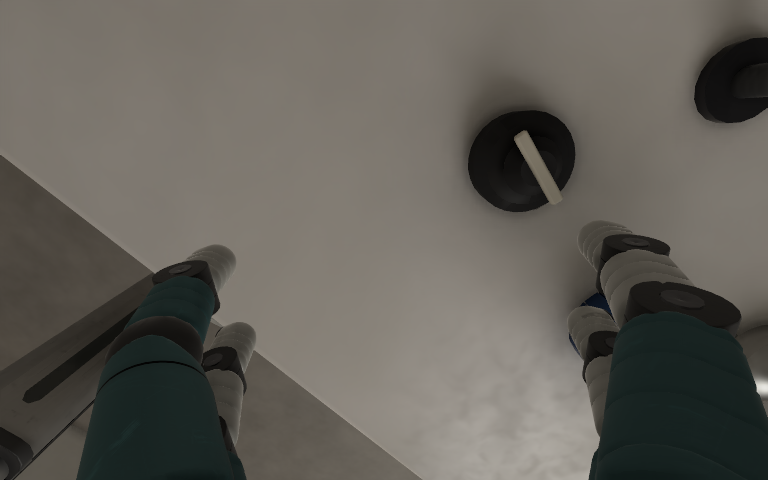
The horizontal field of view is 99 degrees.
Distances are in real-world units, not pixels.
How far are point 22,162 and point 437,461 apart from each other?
464mm

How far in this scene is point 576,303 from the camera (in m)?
0.288

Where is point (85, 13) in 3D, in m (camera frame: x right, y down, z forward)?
(-0.198, -0.150, 0.217)

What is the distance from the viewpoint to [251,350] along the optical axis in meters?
0.136

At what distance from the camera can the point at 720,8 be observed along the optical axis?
0.211 m

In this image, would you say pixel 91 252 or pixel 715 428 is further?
pixel 91 252

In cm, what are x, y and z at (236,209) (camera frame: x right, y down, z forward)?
(-11.8, -2.4, 26.2)

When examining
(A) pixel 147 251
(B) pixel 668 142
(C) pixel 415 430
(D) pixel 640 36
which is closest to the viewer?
(D) pixel 640 36

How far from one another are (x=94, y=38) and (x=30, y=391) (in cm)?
49.2

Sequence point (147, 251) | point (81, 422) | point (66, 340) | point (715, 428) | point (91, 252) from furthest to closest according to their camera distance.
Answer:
1. point (81, 422)
2. point (91, 252)
3. point (66, 340)
4. point (147, 251)
5. point (715, 428)

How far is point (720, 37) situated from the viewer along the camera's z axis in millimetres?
216

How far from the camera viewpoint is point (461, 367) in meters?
0.314

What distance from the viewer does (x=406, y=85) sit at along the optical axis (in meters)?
0.229

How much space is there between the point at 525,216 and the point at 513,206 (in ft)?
0.105

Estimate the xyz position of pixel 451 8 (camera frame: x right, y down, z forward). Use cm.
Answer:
(4.4, -15.0, 21.3)

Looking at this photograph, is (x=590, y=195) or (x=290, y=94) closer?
(x=290, y=94)

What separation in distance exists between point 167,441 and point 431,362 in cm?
29.0

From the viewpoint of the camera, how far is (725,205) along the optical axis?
10.06 inches

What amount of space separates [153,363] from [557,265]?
0.285m

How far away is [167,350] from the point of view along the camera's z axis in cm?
6.6

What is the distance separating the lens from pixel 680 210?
257mm

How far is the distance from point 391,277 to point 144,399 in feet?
0.763

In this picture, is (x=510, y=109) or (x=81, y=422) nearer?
(x=510, y=109)
